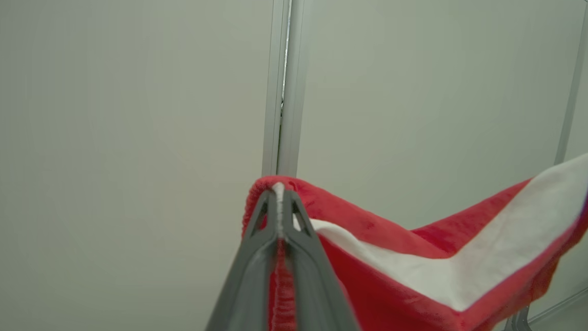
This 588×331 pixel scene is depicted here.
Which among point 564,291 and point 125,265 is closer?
point 125,265

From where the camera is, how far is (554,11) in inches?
27.34

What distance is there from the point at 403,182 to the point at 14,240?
74.0 cm

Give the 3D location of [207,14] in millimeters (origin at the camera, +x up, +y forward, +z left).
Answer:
(240, 405, 138)

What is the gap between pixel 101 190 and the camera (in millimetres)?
375

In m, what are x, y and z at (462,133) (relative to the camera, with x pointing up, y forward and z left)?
(0.081, 0.643, -0.421)

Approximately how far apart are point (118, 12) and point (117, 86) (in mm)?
104

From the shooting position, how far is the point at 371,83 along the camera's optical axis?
55.3cm

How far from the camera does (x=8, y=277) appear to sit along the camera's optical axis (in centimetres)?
33.3

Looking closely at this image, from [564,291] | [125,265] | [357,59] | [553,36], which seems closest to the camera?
[125,265]

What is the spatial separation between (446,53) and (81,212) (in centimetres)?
78.4

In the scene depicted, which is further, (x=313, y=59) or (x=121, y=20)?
(x=313, y=59)

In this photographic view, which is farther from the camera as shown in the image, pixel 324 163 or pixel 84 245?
pixel 324 163

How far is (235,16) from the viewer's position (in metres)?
0.423

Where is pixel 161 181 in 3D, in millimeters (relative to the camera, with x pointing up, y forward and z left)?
(-27, 412, 222)

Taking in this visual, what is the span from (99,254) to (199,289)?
185mm

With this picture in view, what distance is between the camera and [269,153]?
0.488 metres

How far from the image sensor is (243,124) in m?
0.459

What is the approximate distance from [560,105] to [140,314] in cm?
123.5

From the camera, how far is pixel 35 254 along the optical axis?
0.346 metres

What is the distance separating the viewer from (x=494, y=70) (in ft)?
2.120

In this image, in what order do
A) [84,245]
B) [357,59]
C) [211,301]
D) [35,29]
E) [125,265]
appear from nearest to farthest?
[35,29]
[84,245]
[125,265]
[211,301]
[357,59]

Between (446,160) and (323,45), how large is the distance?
0.417m
